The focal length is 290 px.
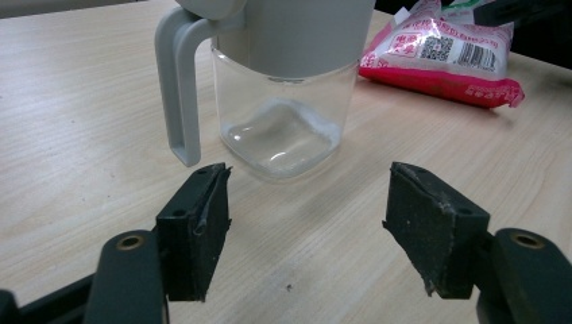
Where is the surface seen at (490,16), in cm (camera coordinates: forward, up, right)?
(28.5, 14.3, 20.0)

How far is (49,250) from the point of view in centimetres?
13.7

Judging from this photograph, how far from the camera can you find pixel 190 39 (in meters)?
0.114

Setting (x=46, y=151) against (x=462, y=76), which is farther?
(x=462, y=76)

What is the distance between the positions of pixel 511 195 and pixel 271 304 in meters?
0.169

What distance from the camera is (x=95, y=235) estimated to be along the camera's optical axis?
0.475 feet

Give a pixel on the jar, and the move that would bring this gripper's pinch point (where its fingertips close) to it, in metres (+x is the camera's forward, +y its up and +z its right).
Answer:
[283, 88], offset (0.033, 0.044, -0.011)

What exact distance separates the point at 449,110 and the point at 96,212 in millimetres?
283

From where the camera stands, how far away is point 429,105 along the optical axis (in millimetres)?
268

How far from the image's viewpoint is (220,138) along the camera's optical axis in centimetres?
20.9

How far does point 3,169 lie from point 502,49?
37.1cm

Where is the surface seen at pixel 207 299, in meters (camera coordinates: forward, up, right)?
(0.126, -0.059, -0.034)

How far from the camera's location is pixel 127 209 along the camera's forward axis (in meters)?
0.157

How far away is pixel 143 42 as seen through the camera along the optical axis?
32.6cm

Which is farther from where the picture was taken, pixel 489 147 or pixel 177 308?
pixel 489 147

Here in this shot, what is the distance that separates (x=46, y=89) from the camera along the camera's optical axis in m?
0.239

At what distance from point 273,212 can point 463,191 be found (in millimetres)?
124

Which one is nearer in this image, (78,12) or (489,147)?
(489,147)
